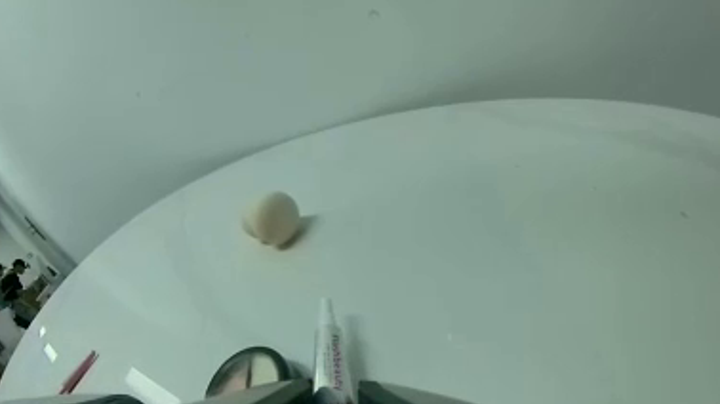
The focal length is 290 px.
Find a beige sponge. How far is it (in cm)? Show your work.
Pixel: (273, 218)
Opposite edges: (255, 239), (294, 200)
Span in the image = √((294 - 255)² + (239 - 200)²) = 55 px
Physical span ≈ 4.3 cm
Depth = focal length · physical span / span in the image = 290 · 4.3 / 55 = 22.7 cm
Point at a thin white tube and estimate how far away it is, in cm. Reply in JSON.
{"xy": [334, 370], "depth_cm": 11.5}
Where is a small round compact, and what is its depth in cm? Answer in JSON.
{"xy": [244, 374], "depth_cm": 13.0}
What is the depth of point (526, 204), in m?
0.16
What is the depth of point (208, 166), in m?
0.58
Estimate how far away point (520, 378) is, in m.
0.10
